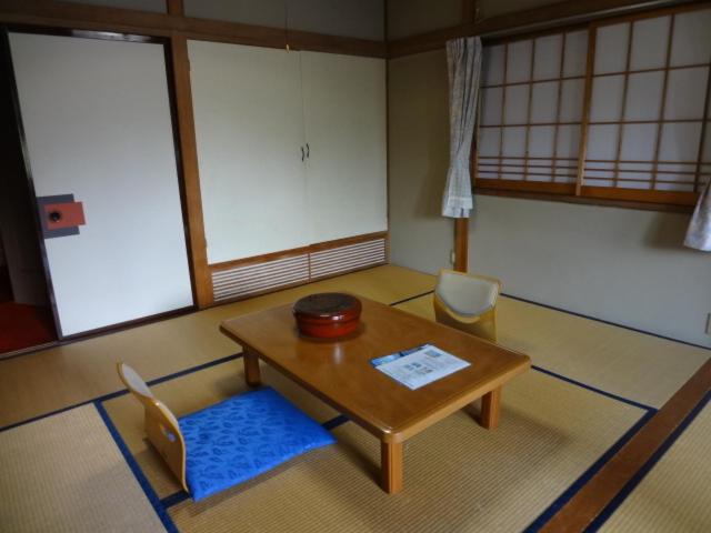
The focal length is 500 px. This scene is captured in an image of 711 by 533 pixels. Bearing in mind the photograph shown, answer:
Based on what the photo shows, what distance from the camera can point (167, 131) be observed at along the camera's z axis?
3605 millimetres

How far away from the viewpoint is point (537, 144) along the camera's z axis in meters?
3.76

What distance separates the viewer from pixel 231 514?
6.00 ft

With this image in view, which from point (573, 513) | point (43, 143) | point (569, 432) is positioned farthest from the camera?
point (43, 143)

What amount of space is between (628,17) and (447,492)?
9.88ft

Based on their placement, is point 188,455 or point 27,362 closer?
point 188,455

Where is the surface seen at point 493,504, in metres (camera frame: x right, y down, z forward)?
(0.51, 0.88, 1.84)

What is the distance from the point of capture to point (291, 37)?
405 centimetres

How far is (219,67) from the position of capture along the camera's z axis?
3734 millimetres

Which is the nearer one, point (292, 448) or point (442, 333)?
point (292, 448)

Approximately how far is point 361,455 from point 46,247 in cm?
251

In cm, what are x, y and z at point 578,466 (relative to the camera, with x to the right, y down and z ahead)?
(91, 82, 203)

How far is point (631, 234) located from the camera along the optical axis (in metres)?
3.30

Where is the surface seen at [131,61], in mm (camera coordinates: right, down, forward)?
(-1519, -1391, 3373)

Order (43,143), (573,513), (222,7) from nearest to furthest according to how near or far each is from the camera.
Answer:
(573,513)
(43,143)
(222,7)

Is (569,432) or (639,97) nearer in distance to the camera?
(569,432)

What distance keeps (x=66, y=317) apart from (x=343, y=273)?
7.91ft

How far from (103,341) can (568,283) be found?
133 inches

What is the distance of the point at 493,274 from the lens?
4215 millimetres

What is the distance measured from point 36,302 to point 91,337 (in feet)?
3.81

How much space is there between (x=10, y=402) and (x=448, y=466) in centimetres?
232

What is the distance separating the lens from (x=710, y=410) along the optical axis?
2.41 metres

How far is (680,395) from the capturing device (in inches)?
100.0
